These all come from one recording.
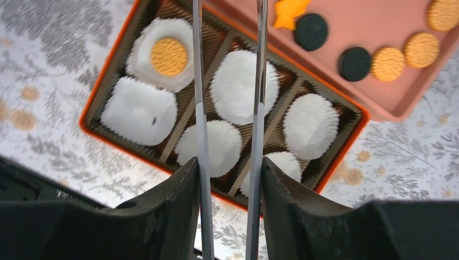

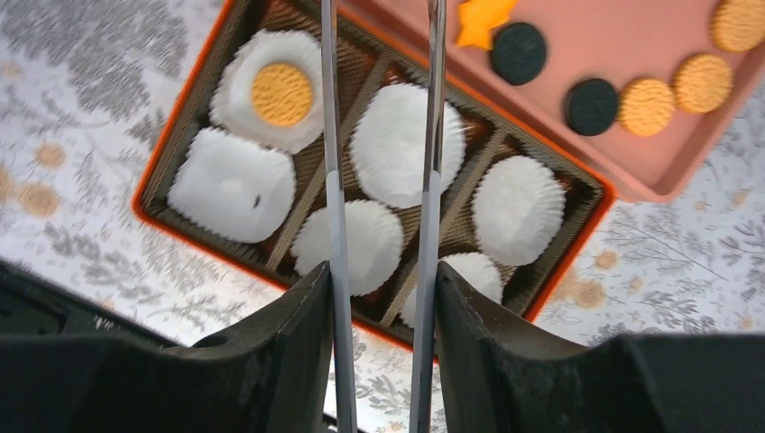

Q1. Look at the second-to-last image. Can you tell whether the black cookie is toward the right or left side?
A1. Right

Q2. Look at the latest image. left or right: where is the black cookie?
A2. Right

